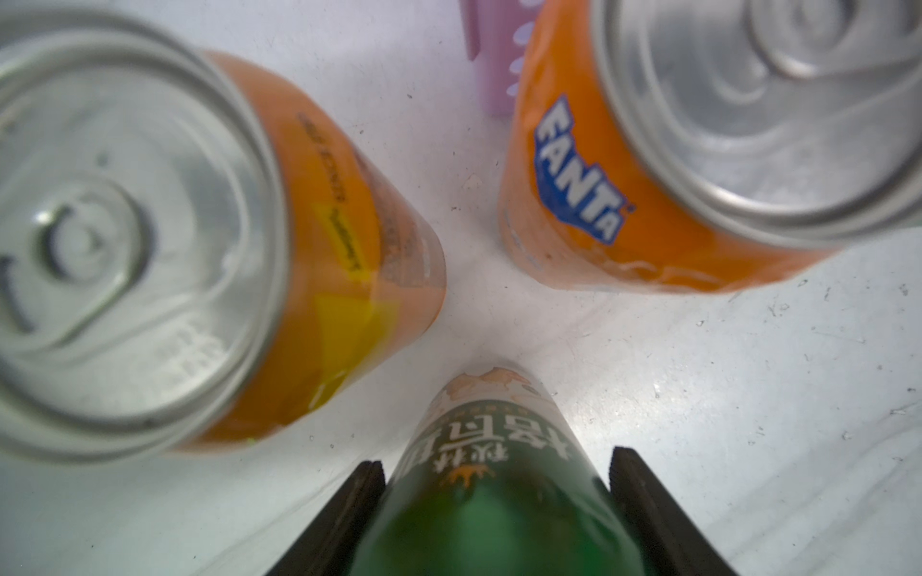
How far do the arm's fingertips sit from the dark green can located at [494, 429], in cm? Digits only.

2.6

